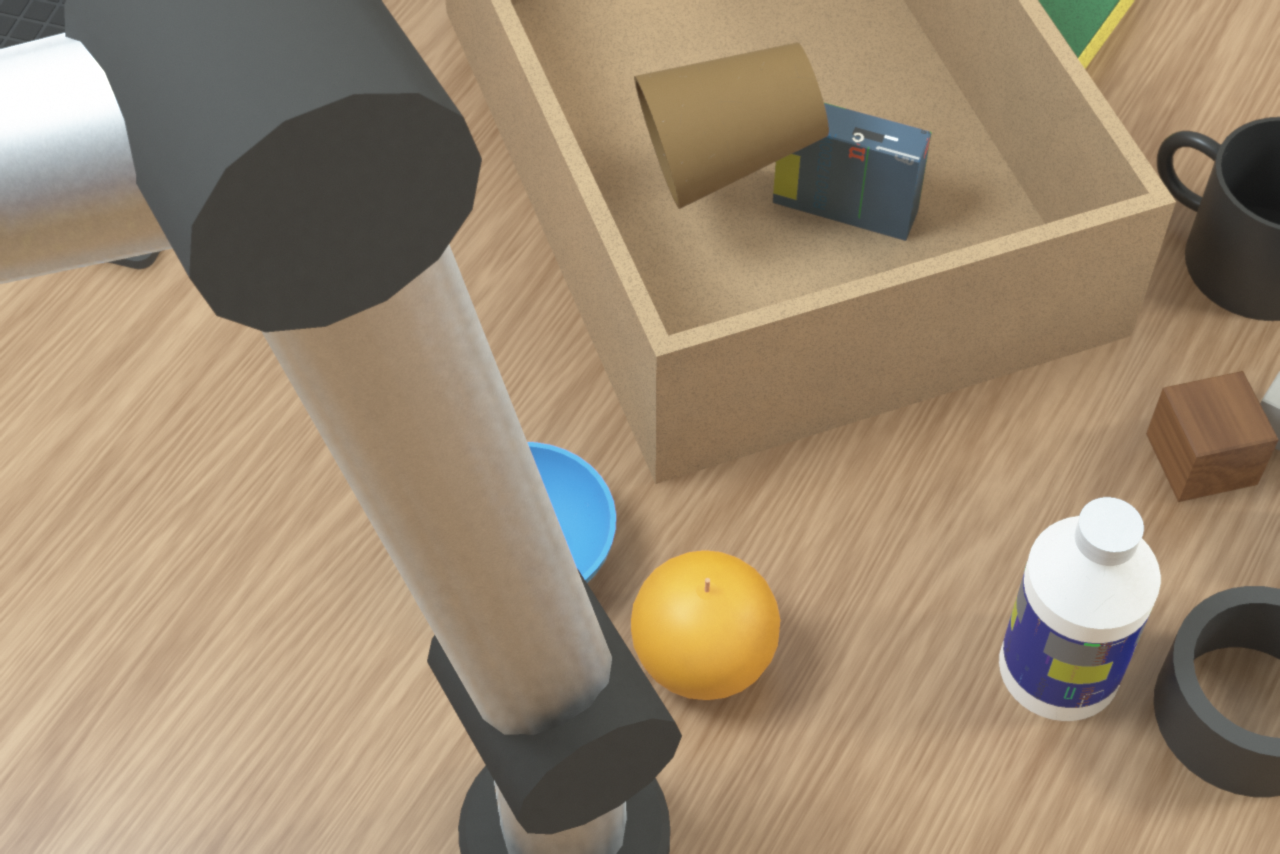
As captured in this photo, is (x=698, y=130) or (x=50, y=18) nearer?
(x=698, y=130)

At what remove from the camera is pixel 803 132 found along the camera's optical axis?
44.37 inches

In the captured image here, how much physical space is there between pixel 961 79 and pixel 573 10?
261mm

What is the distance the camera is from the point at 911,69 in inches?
51.12

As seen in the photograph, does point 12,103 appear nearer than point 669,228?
Yes

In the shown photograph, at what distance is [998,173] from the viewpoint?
124.7 centimetres

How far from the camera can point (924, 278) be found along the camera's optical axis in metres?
1.052

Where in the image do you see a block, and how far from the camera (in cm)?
[1211, 436], 108.0 cm

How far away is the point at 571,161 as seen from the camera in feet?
3.601

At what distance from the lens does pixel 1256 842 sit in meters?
0.998

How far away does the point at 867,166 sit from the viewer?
46.28 inches

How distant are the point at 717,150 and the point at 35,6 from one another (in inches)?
19.86

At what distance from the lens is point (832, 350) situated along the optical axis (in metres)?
1.076

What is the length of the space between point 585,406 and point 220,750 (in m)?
0.285

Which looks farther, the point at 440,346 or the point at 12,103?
the point at 440,346

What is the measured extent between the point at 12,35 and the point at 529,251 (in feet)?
1.261

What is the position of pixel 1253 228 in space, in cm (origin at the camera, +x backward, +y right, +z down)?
(-112.9, 34.7, -11.2)

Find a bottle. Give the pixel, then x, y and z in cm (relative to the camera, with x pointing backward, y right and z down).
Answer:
[1080,612], at (-95.4, 21.1, 8.9)

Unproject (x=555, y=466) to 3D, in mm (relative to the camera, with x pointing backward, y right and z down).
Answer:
(-1098, -46, 22)
